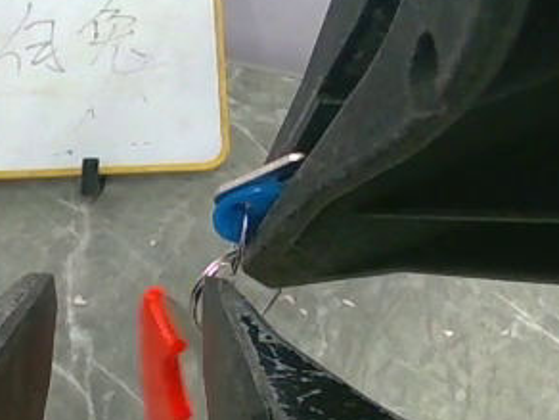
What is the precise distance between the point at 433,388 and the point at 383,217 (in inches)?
14.87

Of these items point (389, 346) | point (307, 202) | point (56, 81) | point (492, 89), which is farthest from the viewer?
point (56, 81)

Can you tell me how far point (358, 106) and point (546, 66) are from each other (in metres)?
0.029

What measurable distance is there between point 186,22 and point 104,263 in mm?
228

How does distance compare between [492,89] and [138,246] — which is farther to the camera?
[138,246]

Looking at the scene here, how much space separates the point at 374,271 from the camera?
14.3cm

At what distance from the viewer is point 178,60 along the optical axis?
631 millimetres

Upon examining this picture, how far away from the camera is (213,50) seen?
63.7cm

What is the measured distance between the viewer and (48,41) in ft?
2.047

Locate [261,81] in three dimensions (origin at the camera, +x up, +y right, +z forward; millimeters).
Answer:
(127, -20, 748)

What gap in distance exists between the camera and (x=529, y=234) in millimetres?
124

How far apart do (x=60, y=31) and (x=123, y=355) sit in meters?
0.300

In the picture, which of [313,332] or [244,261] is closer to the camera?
[244,261]

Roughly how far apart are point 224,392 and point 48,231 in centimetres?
49.4

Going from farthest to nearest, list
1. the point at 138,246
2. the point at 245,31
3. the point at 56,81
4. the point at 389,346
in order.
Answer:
the point at 245,31
the point at 56,81
the point at 138,246
the point at 389,346

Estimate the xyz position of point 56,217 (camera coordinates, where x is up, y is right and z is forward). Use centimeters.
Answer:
(-0.6, -18.0, 58.8)

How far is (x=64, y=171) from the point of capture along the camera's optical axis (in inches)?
23.35

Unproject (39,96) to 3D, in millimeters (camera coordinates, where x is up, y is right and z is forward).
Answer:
(95, -201, 608)

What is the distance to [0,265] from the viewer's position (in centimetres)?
54.4

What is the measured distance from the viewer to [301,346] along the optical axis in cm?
49.9

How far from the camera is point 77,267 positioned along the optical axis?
1.788 feet

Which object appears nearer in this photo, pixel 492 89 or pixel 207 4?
pixel 492 89

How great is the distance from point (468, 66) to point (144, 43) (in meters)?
0.588
